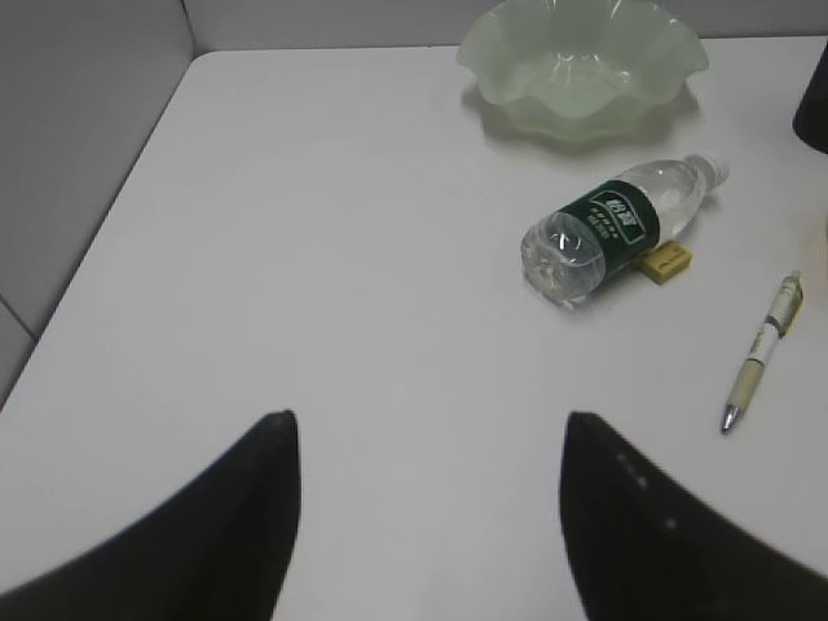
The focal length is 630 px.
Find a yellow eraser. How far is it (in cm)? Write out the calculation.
Position in the image: (668, 259)
Edges: (646, 275), (684, 248)
Apparent span = √((684 − 646)² + (275 − 248)²) = 47 px
Actual span ≈ 3.5 cm
Depth = focal length × actual span ÷ apparent span = 630 × 3.5 ÷ 47 = 46.9 cm
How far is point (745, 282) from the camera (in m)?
0.448
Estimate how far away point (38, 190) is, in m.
0.461
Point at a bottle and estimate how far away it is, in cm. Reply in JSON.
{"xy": [642, 207], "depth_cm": 42.8}
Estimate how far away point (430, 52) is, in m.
0.684
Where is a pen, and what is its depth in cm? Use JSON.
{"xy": [785, 304], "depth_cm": 42.3}
